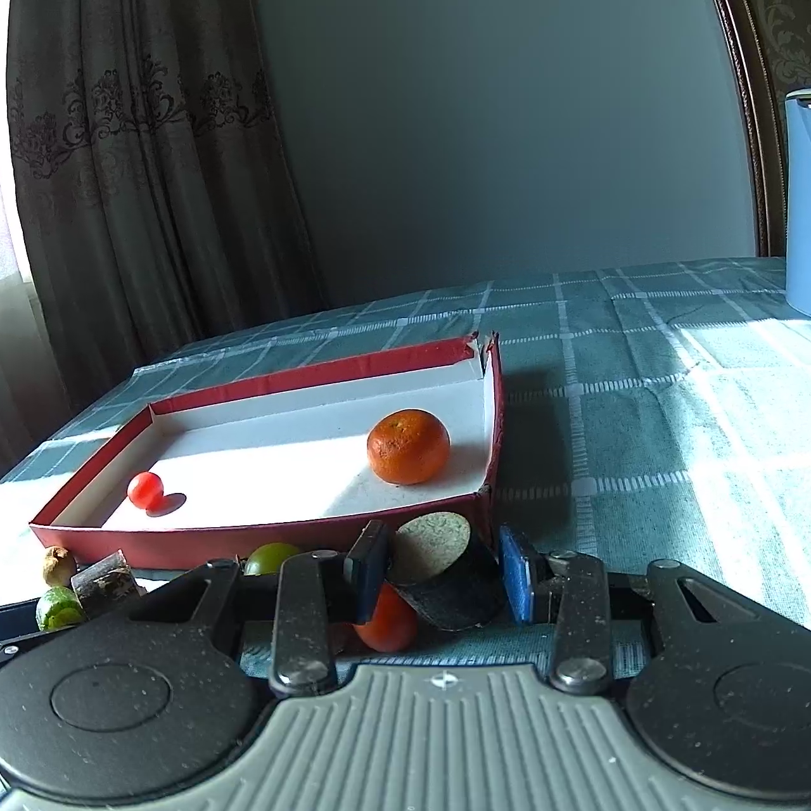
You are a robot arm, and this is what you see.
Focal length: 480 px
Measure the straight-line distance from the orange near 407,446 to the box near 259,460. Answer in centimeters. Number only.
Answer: 13.5
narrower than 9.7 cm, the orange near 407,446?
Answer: yes
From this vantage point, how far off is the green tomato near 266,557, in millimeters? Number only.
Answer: 178
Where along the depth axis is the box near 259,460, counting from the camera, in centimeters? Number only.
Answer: 31.9
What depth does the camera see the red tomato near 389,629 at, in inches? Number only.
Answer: 6.1
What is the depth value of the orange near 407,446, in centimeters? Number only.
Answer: 24.6
